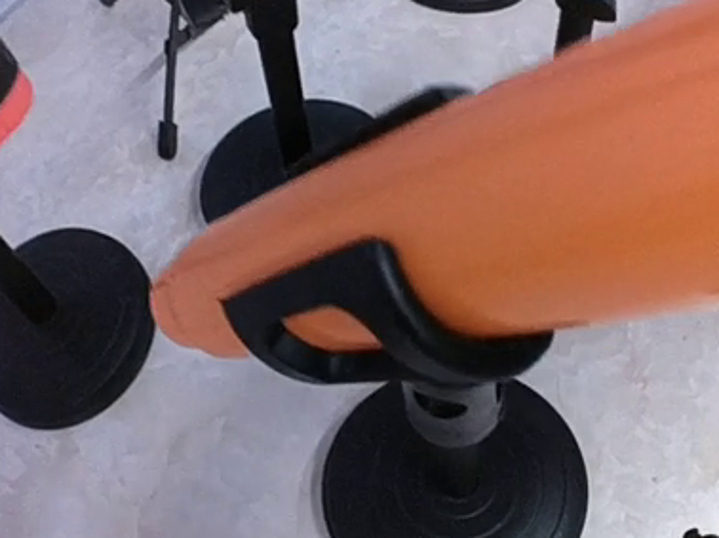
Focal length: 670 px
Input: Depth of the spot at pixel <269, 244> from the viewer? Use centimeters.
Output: Approx. 11.6 cm
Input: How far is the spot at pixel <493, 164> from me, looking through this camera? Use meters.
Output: Approx. 0.080 m
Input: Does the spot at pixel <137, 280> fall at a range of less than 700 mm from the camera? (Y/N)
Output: Y
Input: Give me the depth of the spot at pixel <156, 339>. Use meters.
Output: Approx. 0.326 m
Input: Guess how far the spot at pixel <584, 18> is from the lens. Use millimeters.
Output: Approx. 253 mm
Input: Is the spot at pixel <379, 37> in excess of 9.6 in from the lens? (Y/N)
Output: Y
